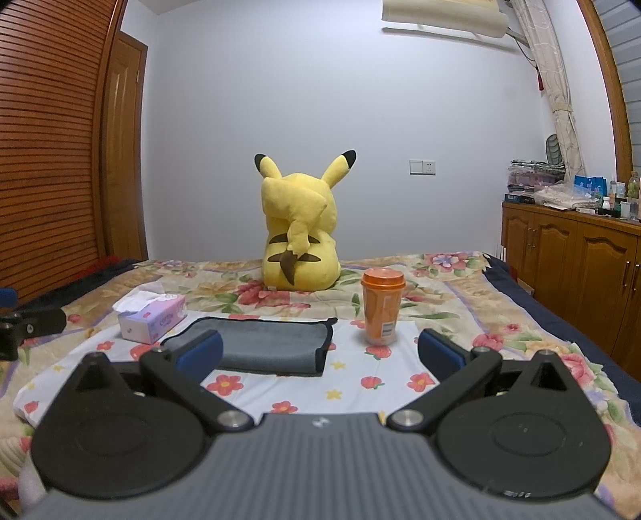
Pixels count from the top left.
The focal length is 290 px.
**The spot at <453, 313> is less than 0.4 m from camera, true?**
No.

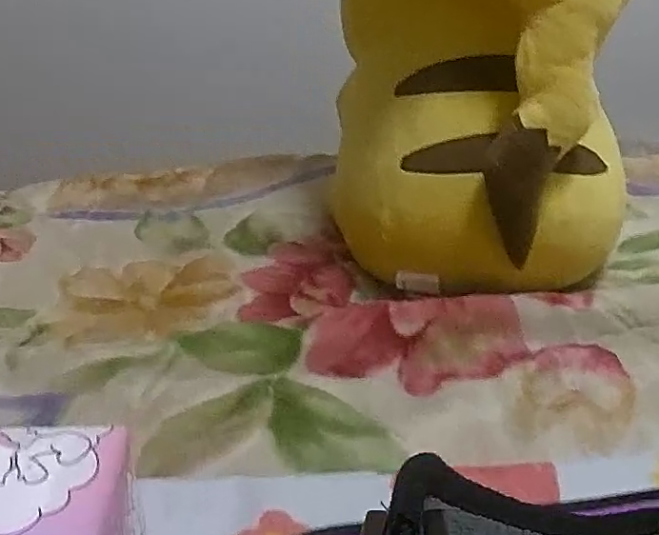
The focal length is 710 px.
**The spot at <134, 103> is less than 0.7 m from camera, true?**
No.

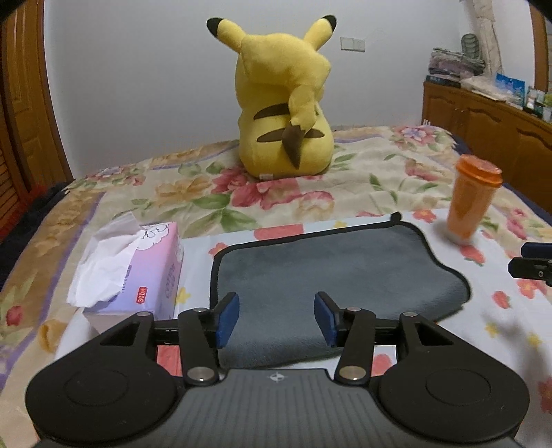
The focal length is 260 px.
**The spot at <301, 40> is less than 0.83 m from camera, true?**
Yes.

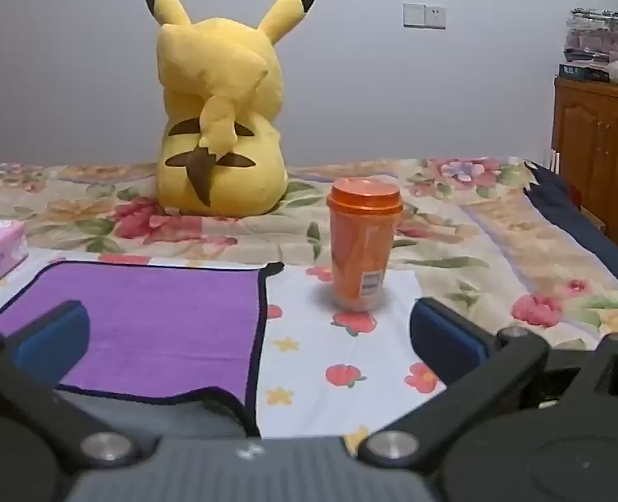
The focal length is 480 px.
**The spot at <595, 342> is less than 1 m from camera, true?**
Yes.

